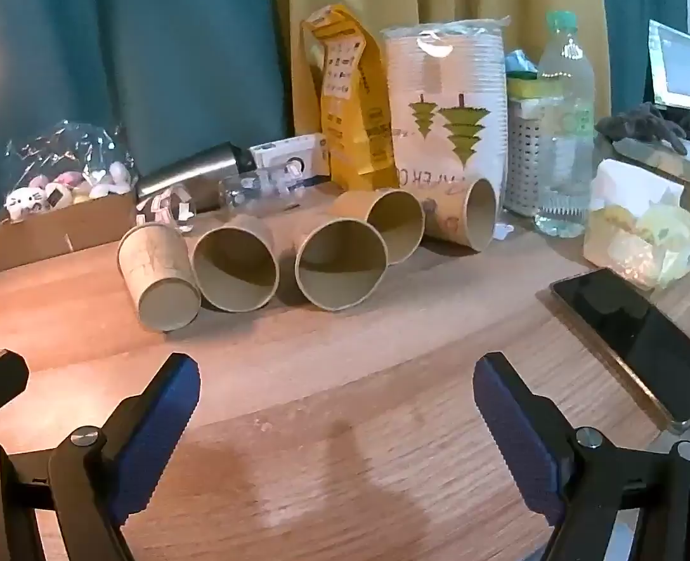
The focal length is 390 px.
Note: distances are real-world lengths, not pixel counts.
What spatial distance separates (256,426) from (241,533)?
7.2 cm

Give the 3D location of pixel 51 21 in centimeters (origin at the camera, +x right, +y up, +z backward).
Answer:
(-44.2, 37.6, -36.1)

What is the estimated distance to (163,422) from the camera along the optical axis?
8.7 centimetres

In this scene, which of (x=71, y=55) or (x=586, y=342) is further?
(x=71, y=55)

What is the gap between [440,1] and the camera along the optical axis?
1.745 feet

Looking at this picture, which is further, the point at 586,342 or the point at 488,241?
the point at 488,241

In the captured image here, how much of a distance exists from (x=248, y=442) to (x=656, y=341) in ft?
0.919

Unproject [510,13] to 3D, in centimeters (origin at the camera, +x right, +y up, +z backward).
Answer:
(33.4, 51.8, -58.8)

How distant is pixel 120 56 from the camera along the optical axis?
1.391ft

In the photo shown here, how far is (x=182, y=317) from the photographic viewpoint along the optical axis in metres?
0.304

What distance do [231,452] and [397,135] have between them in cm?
37.2

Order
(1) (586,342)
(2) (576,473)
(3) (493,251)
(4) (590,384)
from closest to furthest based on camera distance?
(2) (576,473)
(4) (590,384)
(1) (586,342)
(3) (493,251)

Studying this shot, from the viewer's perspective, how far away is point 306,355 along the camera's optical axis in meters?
0.272

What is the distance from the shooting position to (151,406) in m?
0.084

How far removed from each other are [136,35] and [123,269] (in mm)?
360

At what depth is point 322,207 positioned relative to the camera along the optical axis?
1.700 ft

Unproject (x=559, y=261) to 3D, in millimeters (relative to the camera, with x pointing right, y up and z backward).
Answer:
(206, 15, -336)

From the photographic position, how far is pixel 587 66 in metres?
0.284

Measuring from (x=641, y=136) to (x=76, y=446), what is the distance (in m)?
0.530

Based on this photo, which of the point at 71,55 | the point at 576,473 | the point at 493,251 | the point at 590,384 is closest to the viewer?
the point at 576,473

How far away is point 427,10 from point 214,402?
66.2 cm

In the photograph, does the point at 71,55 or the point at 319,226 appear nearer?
the point at 319,226

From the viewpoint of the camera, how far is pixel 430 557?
142 mm
